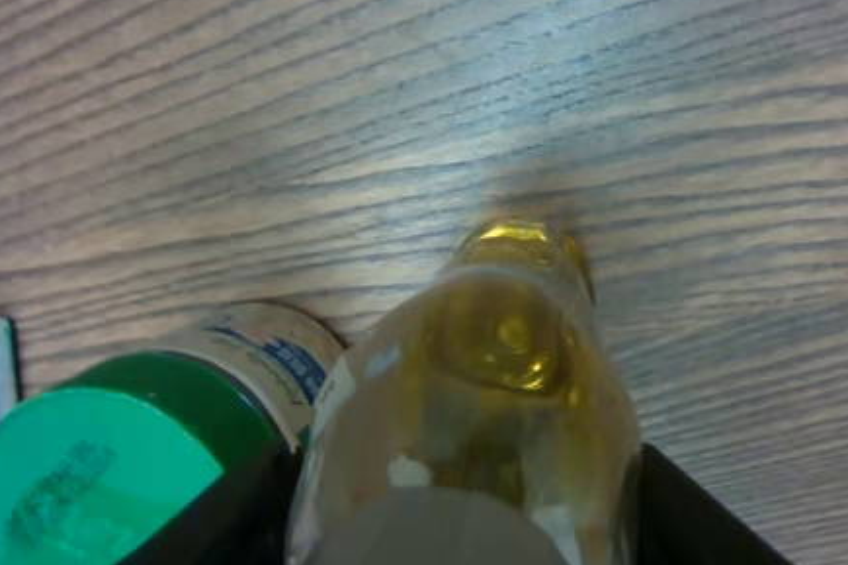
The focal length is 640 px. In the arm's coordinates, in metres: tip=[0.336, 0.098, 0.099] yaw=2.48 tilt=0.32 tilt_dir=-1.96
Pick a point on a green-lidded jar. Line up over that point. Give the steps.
Green-lidded jar: at (110, 450)
Spot straight below the gripper: (506, 312)
Error right in the picture ≈ -0.077 m
Error up in the picture ≈ -0.013 m
Picture right, in the arm's axes = (cos(yaw), sin(yaw)) = (cos(2.48), sin(2.48)) = (-0.789, 0.614)
Picture up, in the arm's axes = (-sin(yaw), cos(yaw)) = (-0.614, -0.789)
Move = error right × picture right + error up × picture up = -0.077 × (-0.789, 0.614) + (-0.013) × (-0.614, -0.789) = (0.069, -0.037) m
Goal = tip + move = (0.336, 0.098) + (0.069, -0.037) = (0.405, 0.061) m
Length of the move = √(0.069² + (-0.037)²) = 0.078 m
Already lined up (within 0.02 m)? 0.078 ≥ 0.02, so no
